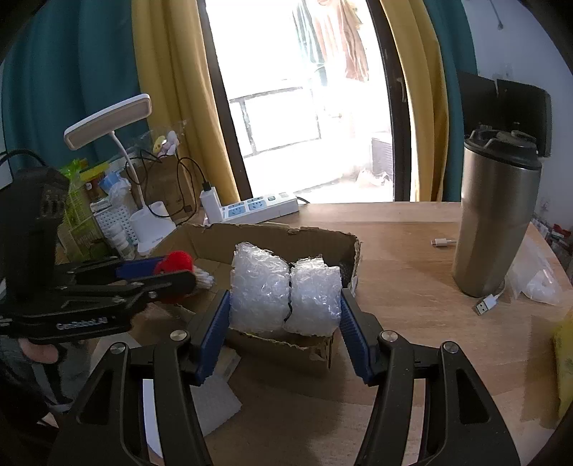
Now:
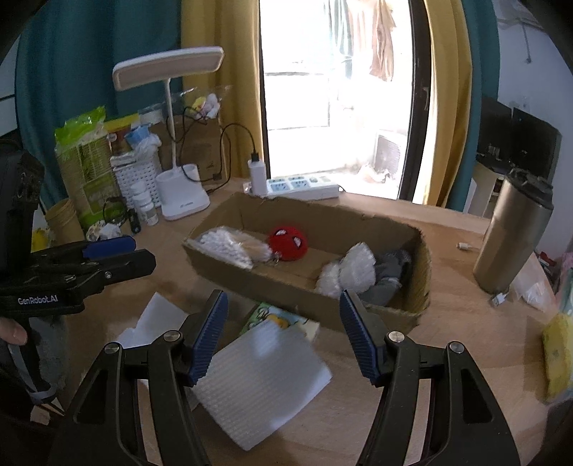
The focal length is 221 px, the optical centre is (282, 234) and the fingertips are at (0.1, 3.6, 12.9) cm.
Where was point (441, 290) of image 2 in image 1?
[402, 303]
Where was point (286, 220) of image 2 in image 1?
[226, 245]
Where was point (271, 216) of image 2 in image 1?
[215, 242]
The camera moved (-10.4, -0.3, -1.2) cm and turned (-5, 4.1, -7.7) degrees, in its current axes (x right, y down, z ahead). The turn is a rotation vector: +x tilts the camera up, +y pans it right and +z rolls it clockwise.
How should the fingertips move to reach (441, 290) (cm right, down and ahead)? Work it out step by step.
Same point in image 1: (402, 303)
Lens distortion: too large to triangulate
Depth: about 22.6 cm
Right of the camera: about 20.5 cm
Down from the camera: about 7.3 cm
Offset = (right, down, depth) - fingertips = (20.5, 7.3, 22.6) - (0.1, 3.6, 12.9) = (20.4, 3.7, 9.7) cm
Would closing now pinch that exact spot? no
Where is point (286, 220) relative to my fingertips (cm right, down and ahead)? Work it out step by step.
Same point in image 1: (226, 245)
Lens distortion: small
Without the rotation = (226, 245) rotated by (5, -4.1, 7.7) degrees = (209, 217)
Disparity in x = 209 - 286 = -77 px
Pixels from centre = 209 - 282 = -73 px
Depth = (focal length * move right - pixels from centre * move ahead) / disparity = (221 * (-10.4) - (-73) * (-1.2)) / (-77) = (-2298.4 - 87.6) / (-77) = -2386 / (-77) = 31.0 cm
Right of the camera = (x - centre x) * depth / focal length = (286 - 282) * 31.0 / 221 = 0.6 cm
Down from the camera = (y - centre y) * depth / focal length = (220 - 234) * 31.0 / 221 = -2.0 cm
Offset = (right, down, depth) - fingertips = (0.6, -2.0, 31.0) - (0.1, 3.6, 12.9) = (0.5, -5.6, 18.1) cm
Would closing now pinch that exact spot? no
